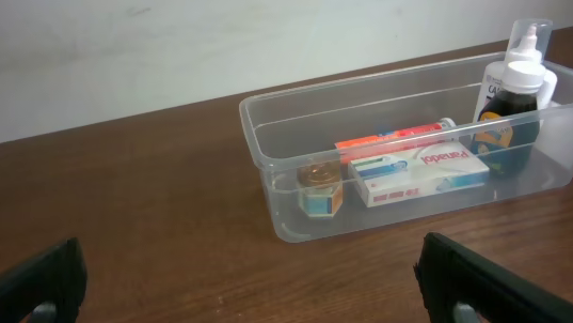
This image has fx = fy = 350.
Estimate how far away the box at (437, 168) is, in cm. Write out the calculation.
True size ≈ 11.4 cm
Edges: (358, 184), (481, 160)
Apparent size = √((481 − 358)² + (184 − 160)²) = 125 px
Depth = focal length × true size / apparent size = 350 × 11.4 / 125 = 31.9 cm
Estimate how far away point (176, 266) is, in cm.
31.7
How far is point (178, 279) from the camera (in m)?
0.304
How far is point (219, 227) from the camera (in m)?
0.354
